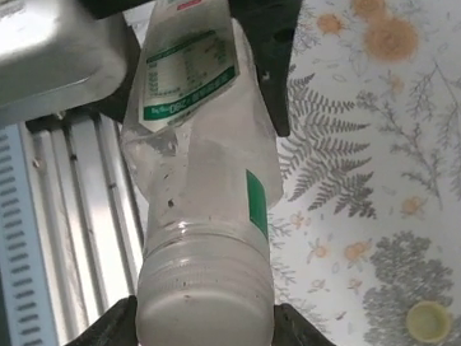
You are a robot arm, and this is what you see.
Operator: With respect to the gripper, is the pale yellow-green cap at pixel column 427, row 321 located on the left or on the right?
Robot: To bring the tool in line with the pale yellow-green cap at pixel column 427, row 321, nudge it right.
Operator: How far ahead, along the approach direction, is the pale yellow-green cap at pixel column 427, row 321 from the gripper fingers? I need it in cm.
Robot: Depth-wise, along the approach, the pale yellow-green cap at pixel column 427, row 321 lies in front of the fingers by 12.1 cm.
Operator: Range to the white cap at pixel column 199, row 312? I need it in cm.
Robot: Measured from the camera, the white cap at pixel column 199, row 312 is 13.1 cm away.
